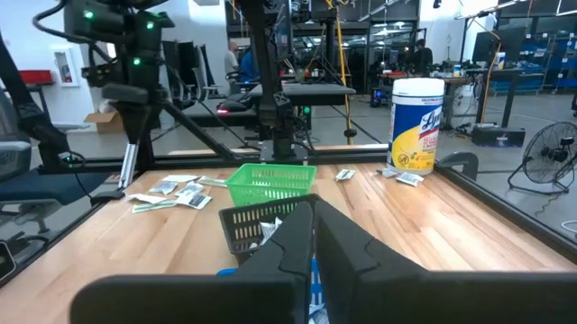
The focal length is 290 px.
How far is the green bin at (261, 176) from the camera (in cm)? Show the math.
Physical size: about 16.8 cm
Opposite edges: (228, 187), (314, 174)
Size in pixels = sqrt((314 - 228)^2 + (187 - 174)^2) = 87 px
Depth = focal length * physical size / size in pixels = 290 * 16.8 / 87 = 56.0 cm
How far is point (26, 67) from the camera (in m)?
3.625
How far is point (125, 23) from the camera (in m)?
0.454
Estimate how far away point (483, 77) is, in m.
3.309
